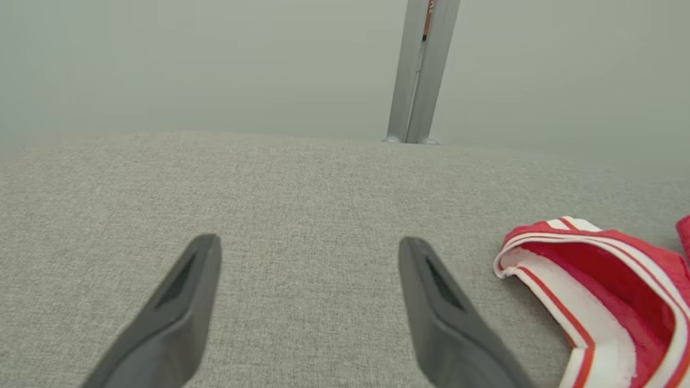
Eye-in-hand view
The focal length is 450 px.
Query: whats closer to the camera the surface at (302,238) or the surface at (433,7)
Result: The surface at (302,238)
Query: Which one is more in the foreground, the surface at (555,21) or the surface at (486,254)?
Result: The surface at (486,254)
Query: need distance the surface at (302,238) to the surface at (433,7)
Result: 53.5 cm
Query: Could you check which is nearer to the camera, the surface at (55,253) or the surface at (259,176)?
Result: The surface at (55,253)
